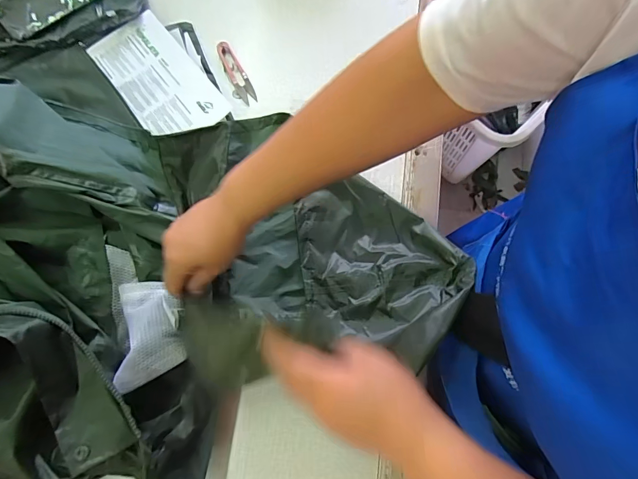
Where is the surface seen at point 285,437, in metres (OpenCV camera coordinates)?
(-0.037, 0.222, 0.408)

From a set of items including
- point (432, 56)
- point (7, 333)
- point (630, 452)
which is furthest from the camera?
point (7, 333)

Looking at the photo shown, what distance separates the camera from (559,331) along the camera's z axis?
183 millimetres

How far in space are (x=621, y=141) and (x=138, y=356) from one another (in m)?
0.404

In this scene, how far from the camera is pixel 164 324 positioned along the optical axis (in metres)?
0.397

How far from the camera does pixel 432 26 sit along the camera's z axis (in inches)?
9.82

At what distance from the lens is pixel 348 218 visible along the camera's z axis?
1.561 ft

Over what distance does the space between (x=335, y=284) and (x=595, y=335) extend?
0.977ft

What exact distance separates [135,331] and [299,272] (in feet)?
0.617

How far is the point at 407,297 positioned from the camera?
17.05 inches

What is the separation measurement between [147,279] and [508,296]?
14.90 inches

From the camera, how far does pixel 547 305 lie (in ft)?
0.625

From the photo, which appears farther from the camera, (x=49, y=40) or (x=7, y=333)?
(x=49, y=40)

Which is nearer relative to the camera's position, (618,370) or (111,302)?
(618,370)

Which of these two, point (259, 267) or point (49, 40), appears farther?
point (49, 40)

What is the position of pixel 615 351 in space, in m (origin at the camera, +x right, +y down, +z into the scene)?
(0.132, 0.050, 0.160)

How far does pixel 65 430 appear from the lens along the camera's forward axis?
34.1 centimetres

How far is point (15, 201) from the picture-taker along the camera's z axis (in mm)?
428

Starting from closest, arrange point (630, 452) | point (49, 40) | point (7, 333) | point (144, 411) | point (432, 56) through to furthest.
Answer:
point (630, 452) < point (432, 56) < point (7, 333) < point (144, 411) < point (49, 40)

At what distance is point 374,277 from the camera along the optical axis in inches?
17.44

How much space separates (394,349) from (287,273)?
0.161 metres

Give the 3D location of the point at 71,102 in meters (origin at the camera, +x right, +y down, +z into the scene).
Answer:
(-0.324, -0.177, 0.504)

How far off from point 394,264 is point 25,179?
40.6 centimetres
